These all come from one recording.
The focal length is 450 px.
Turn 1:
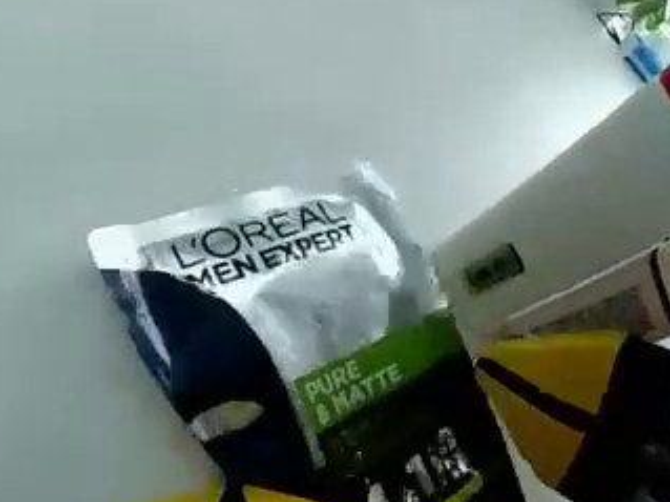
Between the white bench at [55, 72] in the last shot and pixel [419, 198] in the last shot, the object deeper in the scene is pixel [419, 198] in the last shot.
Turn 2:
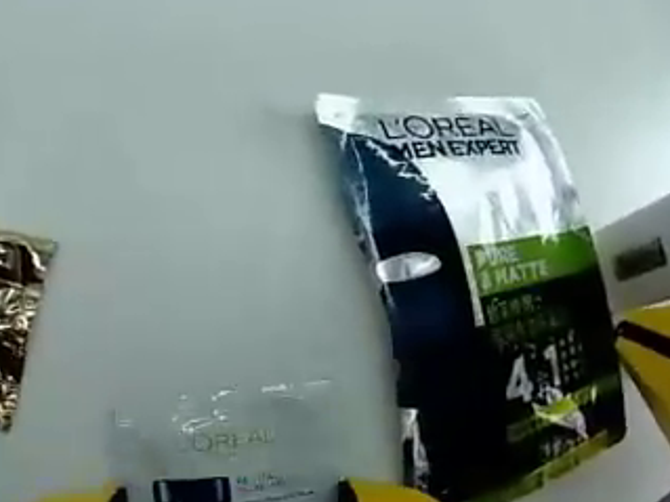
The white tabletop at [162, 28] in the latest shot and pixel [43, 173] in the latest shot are 8 centimeters apart.
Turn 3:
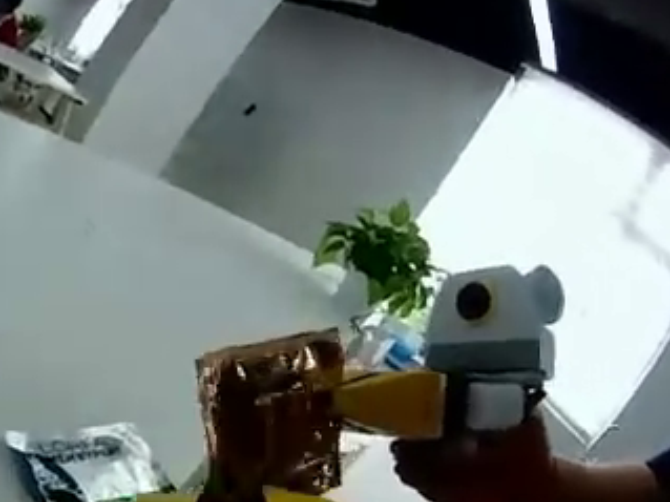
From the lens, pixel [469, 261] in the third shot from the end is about 17 centimeters away.
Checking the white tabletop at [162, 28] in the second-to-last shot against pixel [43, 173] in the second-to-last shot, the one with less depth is pixel [43, 173] in the second-to-last shot.
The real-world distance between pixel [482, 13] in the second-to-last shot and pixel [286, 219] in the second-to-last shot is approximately 17 centimeters.
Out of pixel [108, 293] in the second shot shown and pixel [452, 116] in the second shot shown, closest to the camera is pixel [108, 293] in the second shot shown.
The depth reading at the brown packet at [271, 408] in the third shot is 13 centimeters.
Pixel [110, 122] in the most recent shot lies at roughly 252 centimeters from the camera.
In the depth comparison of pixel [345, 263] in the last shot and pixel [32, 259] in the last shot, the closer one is pixel [32, 259] in the last shot.
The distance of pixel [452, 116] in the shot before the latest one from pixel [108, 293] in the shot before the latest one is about 15 centimeters.
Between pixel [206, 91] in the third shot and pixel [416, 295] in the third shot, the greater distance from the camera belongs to pixel [206, 91] in the third shot.
